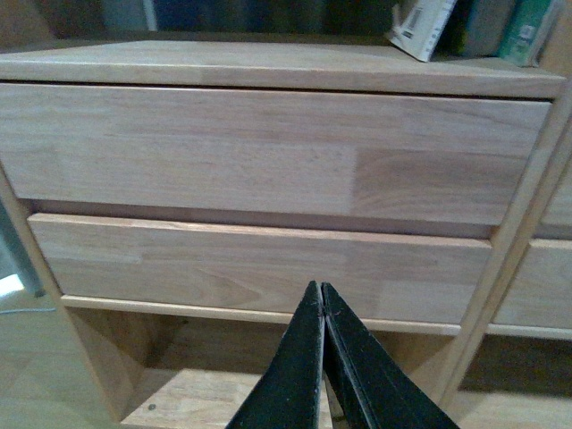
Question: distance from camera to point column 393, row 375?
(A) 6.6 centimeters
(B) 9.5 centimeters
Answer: A

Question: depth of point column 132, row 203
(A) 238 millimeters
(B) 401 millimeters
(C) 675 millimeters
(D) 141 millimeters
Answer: B

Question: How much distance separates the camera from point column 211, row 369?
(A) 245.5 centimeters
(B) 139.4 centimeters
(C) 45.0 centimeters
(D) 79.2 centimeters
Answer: D

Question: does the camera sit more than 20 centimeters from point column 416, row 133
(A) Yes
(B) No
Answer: A

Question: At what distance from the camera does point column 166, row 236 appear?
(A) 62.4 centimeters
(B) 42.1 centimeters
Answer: B

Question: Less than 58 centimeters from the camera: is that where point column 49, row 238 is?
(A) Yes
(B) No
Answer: A

